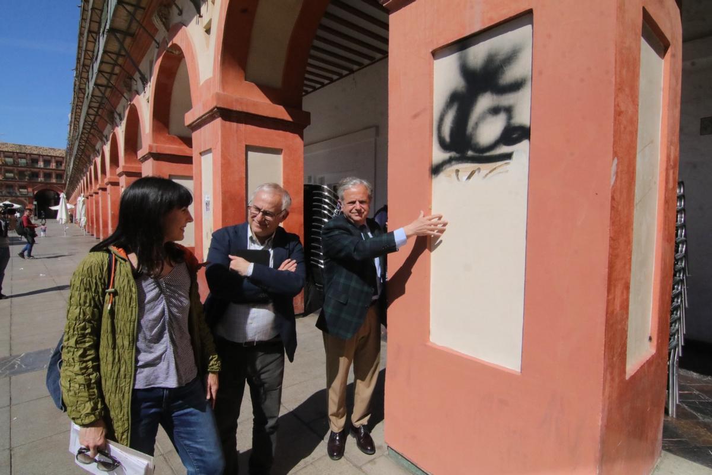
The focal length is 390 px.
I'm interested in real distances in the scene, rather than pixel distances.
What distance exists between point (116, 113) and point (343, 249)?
13.3 metres

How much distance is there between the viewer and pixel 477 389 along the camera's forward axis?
1951mm

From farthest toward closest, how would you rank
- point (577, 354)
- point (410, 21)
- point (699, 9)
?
point (699, 9) → point (410, 21) → point (577, 354)

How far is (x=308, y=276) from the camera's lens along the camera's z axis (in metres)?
5.18

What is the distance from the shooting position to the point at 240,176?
5070 millimetres

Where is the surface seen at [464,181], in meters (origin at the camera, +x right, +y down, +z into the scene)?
(0.54, -0.28, 1.97)

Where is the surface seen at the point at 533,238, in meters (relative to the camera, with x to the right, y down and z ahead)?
(0.76, 0.00, 1.69)

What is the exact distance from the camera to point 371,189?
98.7 inches

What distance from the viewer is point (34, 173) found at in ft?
207

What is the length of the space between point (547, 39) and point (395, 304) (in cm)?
154

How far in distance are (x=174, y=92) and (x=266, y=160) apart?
12.4 feet

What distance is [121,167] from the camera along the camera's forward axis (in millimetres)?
11523

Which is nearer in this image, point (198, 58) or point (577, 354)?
point (577, 354)

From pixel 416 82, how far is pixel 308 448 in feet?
7.85

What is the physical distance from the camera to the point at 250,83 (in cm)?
521

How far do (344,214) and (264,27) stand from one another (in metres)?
3.74

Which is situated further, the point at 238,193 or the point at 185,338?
the point at 238,193

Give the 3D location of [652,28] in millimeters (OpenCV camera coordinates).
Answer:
(1376, -969, 1820)

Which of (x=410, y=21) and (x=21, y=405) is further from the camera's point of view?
(x=21, y=405)

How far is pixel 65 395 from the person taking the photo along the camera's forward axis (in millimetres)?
1387

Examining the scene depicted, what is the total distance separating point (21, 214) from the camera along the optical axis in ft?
48.7

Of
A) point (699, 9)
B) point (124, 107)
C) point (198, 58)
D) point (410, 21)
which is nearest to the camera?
point (410, 21)

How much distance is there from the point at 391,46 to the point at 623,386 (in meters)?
2.11
